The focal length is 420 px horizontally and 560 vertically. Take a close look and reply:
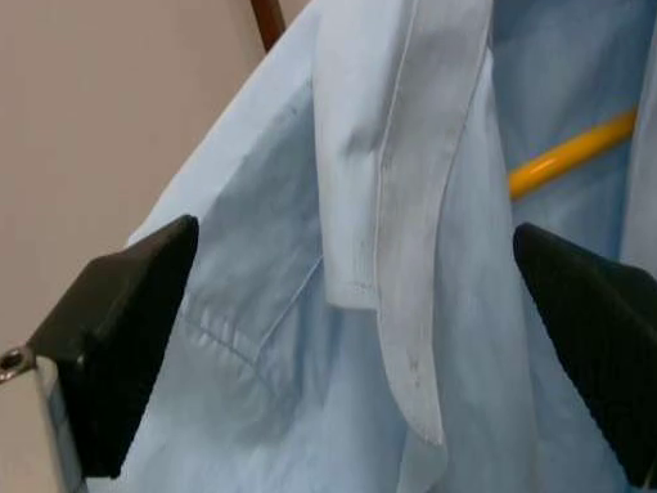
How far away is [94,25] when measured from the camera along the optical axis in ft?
1.764

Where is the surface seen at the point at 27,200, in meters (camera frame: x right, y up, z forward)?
(-0.336, 0.039, 0.455)

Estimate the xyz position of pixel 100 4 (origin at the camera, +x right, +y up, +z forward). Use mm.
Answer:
(-307, 244, 547)

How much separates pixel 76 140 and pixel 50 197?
0.209 feet

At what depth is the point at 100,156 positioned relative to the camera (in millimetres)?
525

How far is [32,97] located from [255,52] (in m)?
0.397

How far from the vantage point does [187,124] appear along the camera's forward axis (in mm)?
635

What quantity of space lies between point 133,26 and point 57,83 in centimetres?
13.3

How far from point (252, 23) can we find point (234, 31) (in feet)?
0.173

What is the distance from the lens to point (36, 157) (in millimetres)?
467

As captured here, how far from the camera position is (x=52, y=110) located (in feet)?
1.592

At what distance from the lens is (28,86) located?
1.537ft

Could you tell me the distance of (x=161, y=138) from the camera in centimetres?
59.7

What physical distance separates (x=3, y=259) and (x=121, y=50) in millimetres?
257

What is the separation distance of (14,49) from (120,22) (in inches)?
5.56

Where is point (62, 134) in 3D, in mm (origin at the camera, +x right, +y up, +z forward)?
(-321, 101, 491)

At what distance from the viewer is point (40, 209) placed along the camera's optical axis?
1.517ft

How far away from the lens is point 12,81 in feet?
1.497
